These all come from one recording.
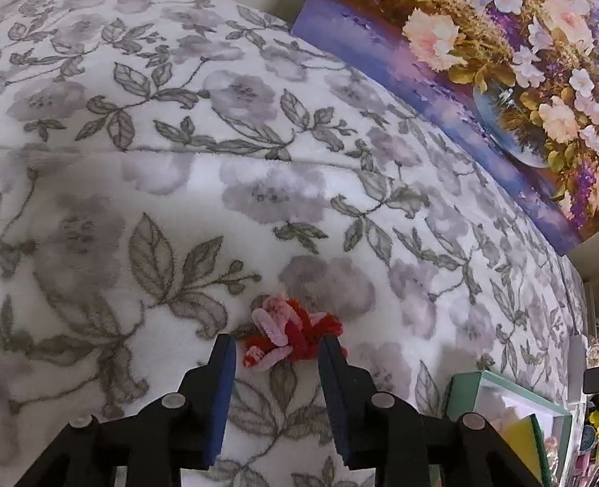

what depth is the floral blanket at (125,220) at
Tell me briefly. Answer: Approximately 6.4 inches.
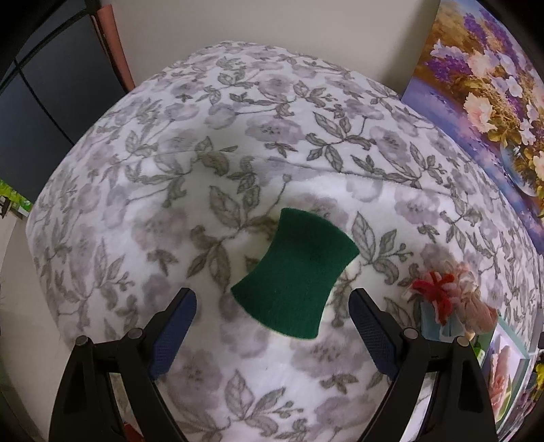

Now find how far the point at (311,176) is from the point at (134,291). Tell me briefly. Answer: Somewhere around 8.6 inches.
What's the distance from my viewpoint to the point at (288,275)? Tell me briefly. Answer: Roughly 6.1 inches.
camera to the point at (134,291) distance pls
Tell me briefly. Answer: About 6.9 inches from the camera.
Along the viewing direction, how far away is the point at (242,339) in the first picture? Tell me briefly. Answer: 6.5 inches.
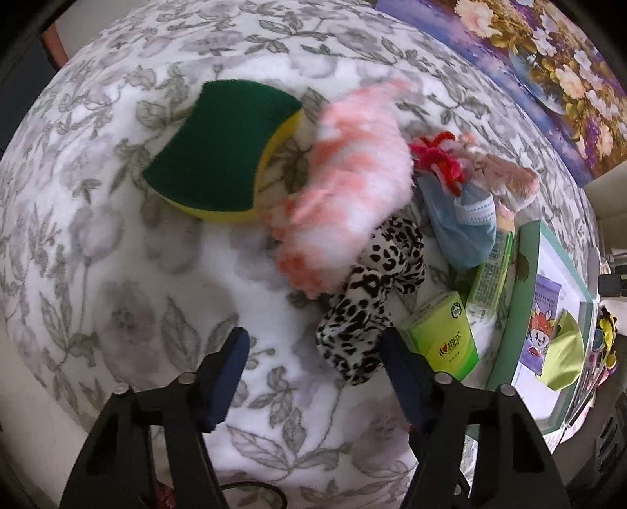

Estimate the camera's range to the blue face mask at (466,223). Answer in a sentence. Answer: It's 5.1 inches away.
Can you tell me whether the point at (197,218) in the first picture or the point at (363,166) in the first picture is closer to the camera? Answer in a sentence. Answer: The point at (197,218) in the first picture is the nearer one.
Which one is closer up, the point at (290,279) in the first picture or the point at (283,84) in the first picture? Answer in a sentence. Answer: The point at (290,279) in the first picture sits closer.
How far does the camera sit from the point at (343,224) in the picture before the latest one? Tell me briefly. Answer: Estimated at 8.0 inches.
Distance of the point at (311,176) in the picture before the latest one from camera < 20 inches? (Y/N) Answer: Y.
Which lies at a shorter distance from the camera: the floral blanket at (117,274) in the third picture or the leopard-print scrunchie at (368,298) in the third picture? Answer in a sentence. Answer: The leopard-print scrunchie is in front.
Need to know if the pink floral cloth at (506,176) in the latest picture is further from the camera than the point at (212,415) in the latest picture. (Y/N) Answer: Y.
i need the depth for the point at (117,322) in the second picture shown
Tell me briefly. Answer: Somewhere near 6.4 inches.
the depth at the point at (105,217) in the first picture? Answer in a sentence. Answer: The camera is 6.2 inches from the point at (105,217) in the first picture.
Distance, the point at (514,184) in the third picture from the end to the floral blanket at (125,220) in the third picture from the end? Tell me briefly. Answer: approx 19.3 inches
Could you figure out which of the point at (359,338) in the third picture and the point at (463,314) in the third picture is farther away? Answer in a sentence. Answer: That would be the point at (463,314) in the third picture.
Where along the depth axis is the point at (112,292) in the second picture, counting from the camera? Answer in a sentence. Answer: The camera is 6.8 inches from the point at (112,292) in the second picture.
